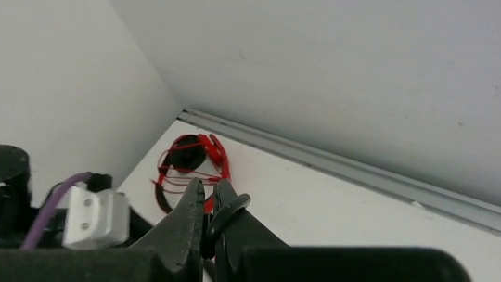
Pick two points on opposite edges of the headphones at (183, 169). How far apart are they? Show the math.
True size ~ 18.2 cm
Endpoints: (155, 185), (223, 147)
Apparent size = sqrt((223 - 155)**2 + (185 - 147)**2) = 78 px
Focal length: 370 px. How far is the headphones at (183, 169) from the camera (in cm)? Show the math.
Depth = focal length * true size / apparent size = 370 * 18.2 / 78 = 86.3 cm
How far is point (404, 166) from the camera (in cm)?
67.0
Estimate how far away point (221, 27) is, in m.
0.703
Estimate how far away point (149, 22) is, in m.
0.861
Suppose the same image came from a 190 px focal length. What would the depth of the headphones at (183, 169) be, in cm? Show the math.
Depth = focal length * true size / apparent size = 190 * 18.2 / 78 = 44.3 cm
